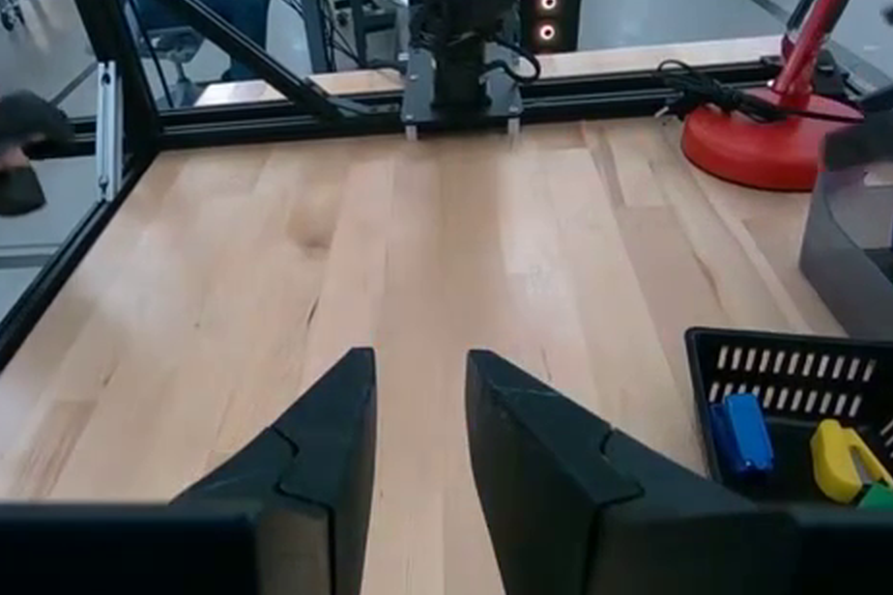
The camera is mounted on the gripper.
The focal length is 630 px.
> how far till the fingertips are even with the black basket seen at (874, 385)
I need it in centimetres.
about 18.8 centimetres
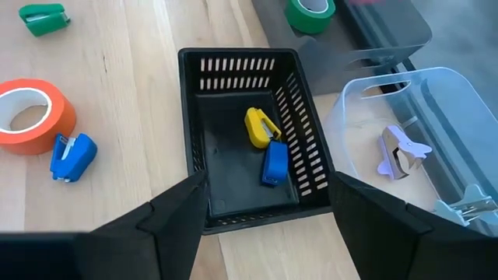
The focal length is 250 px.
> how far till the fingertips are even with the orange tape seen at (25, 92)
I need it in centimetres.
about 11.6 centimetres
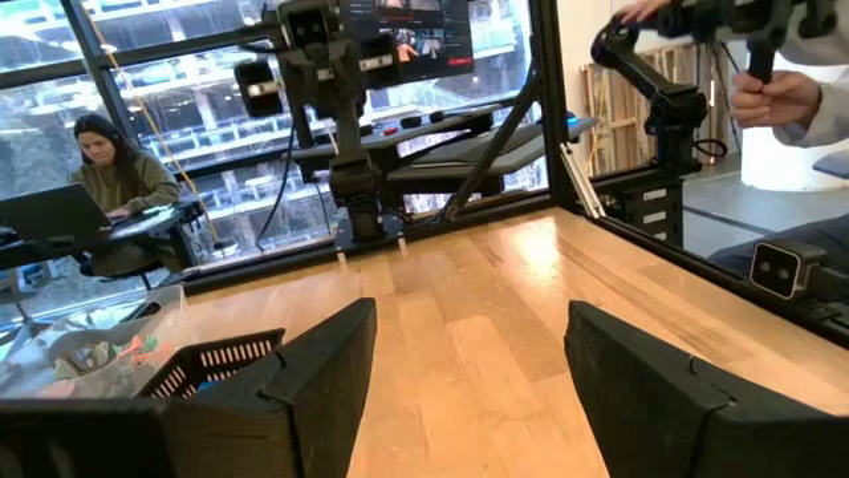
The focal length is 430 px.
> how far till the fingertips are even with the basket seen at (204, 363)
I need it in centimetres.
about 27.0 centimetres
